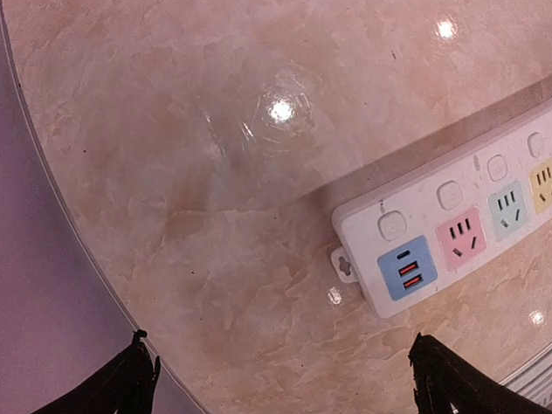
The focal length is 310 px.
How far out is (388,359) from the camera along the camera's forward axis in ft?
0.731

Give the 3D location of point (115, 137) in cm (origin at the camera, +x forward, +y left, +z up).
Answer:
(20.1, 11.7, 5.1)

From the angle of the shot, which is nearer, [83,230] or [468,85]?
[468,85]

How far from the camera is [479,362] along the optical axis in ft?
0.728

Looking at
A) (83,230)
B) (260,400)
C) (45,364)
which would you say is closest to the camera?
(45,364)

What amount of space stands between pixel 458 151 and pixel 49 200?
0.341 metres

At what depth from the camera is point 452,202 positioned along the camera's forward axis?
0.170 meters

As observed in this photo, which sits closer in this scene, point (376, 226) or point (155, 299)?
point (376, 226)

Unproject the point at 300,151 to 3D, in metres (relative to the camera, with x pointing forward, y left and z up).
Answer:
(0.198, -0.016, 0.036)

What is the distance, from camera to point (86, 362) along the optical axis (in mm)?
199

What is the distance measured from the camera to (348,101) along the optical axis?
0.191 metres

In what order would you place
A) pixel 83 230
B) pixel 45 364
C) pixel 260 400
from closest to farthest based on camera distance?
pixel 45 364, pixel 83 230, pixel 260 400

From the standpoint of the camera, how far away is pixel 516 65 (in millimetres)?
176

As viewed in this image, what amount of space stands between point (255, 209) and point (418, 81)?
0.144 m

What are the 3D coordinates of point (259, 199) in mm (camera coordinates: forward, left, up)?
(204, 11, 5)

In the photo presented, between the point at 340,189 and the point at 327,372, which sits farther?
the point at 327,372

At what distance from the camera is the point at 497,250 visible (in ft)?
0.576

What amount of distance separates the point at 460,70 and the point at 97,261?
31.6 cm

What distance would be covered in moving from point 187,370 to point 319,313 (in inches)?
4.97

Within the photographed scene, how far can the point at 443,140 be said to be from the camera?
191 mm

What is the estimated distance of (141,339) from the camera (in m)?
0.232

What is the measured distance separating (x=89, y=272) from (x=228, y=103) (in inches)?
7.64

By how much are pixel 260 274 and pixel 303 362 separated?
84 millimetres
